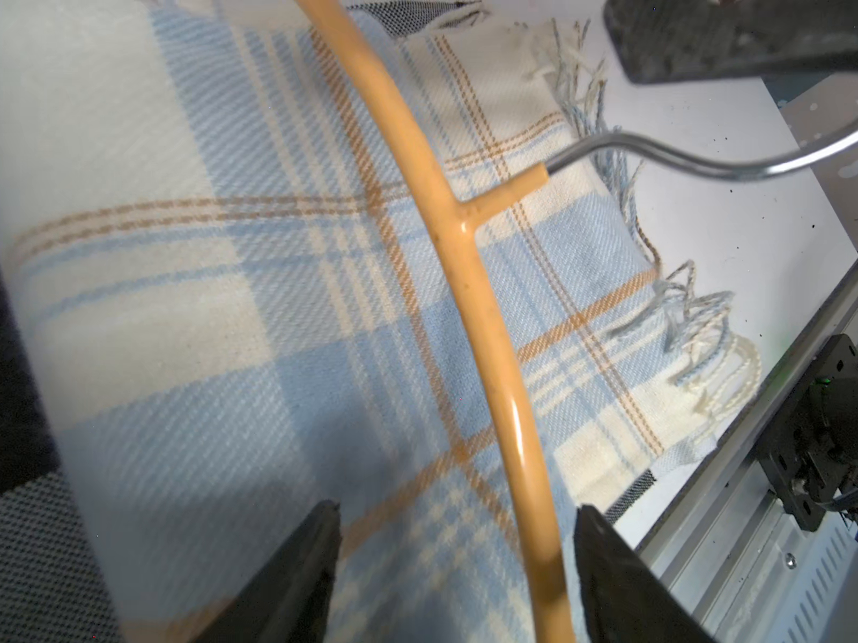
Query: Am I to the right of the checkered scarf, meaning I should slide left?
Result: yes
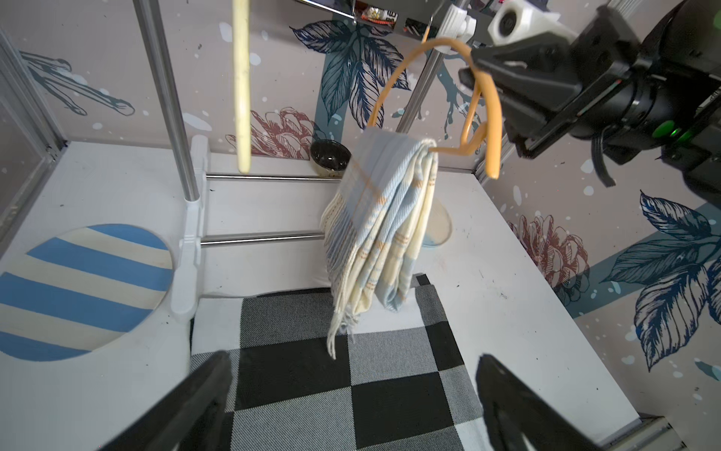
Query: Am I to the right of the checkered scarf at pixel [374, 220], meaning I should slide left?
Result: no
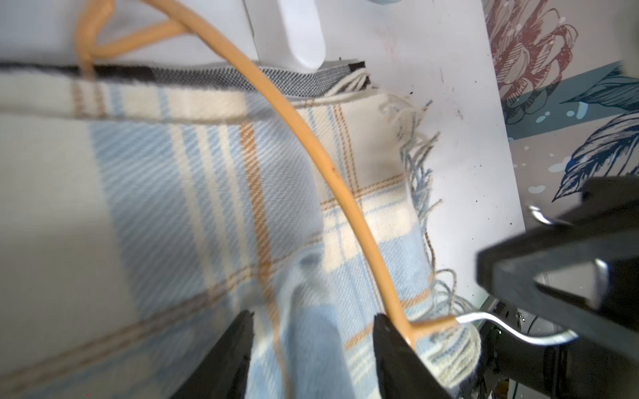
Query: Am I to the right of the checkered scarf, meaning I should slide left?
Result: yes
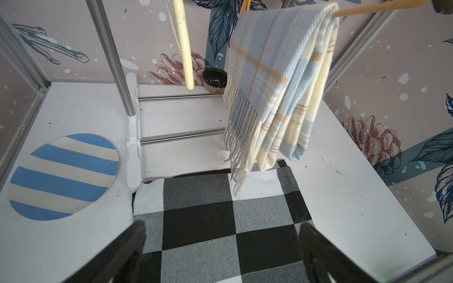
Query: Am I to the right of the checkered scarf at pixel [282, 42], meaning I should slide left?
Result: no
